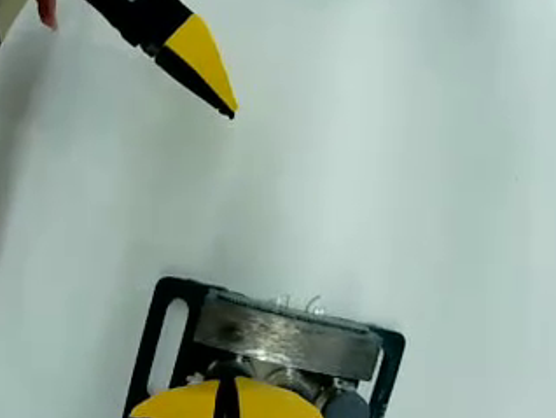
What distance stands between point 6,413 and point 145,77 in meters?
0.234

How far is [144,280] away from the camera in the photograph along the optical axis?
0.609 ft

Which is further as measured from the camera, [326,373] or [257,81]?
[257,81]

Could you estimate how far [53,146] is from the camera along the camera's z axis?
195 millimetres

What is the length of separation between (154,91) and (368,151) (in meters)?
0.132

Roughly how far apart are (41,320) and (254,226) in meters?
0.135

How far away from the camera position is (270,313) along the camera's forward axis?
14.8 cm

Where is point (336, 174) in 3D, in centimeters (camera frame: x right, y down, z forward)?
(3.3, -1.9, 20.7)

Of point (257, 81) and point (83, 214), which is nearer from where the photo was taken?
point (83, 214)

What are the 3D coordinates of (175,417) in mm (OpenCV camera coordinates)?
(-23, 51, 77)

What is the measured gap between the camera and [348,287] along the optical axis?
0.195 meters

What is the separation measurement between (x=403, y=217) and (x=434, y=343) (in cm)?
7.6

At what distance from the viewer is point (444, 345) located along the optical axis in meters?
0.194

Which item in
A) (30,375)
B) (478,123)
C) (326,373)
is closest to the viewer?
(326,373)

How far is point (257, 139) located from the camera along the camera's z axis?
20.7cm

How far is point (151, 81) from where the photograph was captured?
0.208 metres

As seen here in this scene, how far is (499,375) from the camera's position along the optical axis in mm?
193

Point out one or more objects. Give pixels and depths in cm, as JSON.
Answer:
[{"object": "vise", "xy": [285, 334], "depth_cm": 14.6}]
